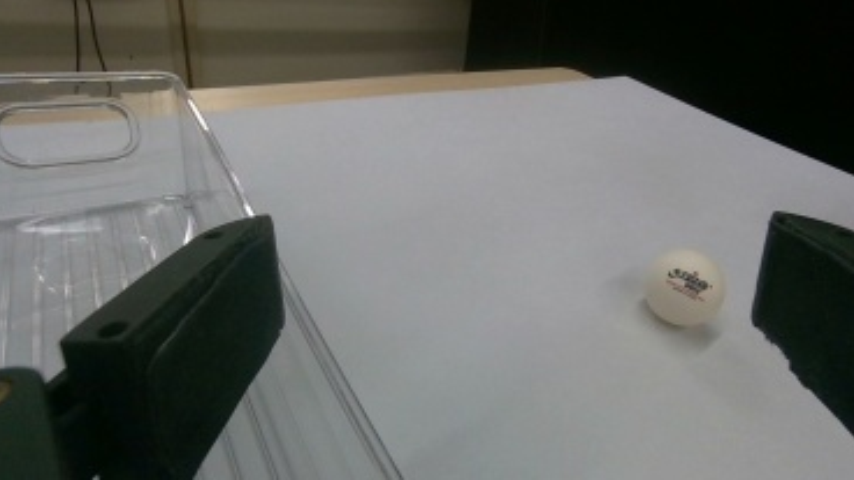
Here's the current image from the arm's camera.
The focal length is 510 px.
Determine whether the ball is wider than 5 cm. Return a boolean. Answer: False
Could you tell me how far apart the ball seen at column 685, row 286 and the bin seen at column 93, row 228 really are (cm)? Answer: Around 30 cm
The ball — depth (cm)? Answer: Around 24 cm
